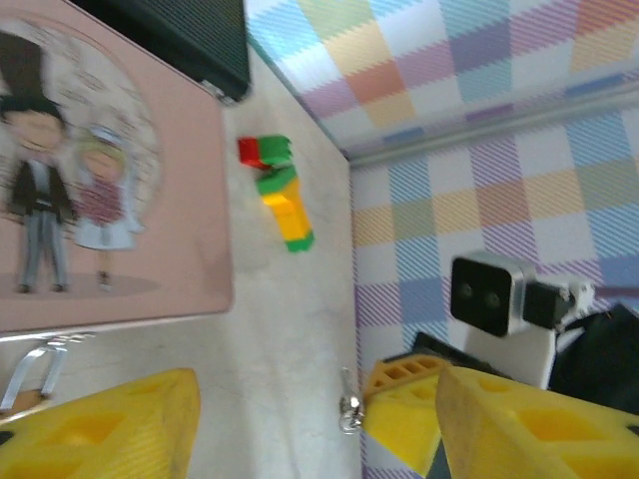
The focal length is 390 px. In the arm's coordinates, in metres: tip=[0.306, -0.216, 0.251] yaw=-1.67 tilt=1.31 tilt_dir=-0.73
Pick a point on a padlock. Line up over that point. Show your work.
Padlock: at (18, 403)
Where the gripper would land: left of the picture
Offset right in the picture ≈ 0.053 m
Offset up in the picture ≈ 0.004 m
Picture right, in the arm's axes = (cos(yaw), sin(yaw)) = (cos(-1.67), sin(-1.67)) = (-0.099, -0.995)
Picture up, in the arm's axes = (-sin(yaw), cos(yaw)) = (0.995, -0.099)
Move = offset right × picture right + offset up × picture up = 0.053 × (-0.099, -0.995) + 0.004 × (0.995, -0.099) = (-0.001, -0.053) m
Target = tip + move = (0.306, -0.216) + (-0.001, -0.053) = (0.305, -0.269) m
Length of the move = √((-0.001)² + (-0.053)²) = 0.053 m
Lined up before the move (within 0.02 m)? 0.053 ≥ 0.02, so no
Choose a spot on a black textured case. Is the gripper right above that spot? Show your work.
Black textured case: at (198, 35)
Where the gripper would land: left of the picture
Offset right in the picture ≈ 0.076 m
Offset up in the picture ≈ 0.299 m
Picture right, in the arm's axes = (cos(yaw), sin(yaw)) = (cos(-1.67), sin(-1.67)) = (-0.099, -0.995)
Picture up, in the arm's axes = (-sin(yaw), cos(yaw)) = (0.995, -0.099)
Move = offset right × picture right + offset up × picture up = 0.076 × (-0.099, -0.995) + 0.299 × (0.995, -0.099) = (0.290, -0.105) m
Target = tip + move = (0.306, -0.216) + (0.290, -0.105) = (0.596, -0.321) m
Length of the move = √(0.290² + (-0.105)²) = 0.308 m
Lined up (within 0.02 m)? 0.308 ≥ 0.02, so no
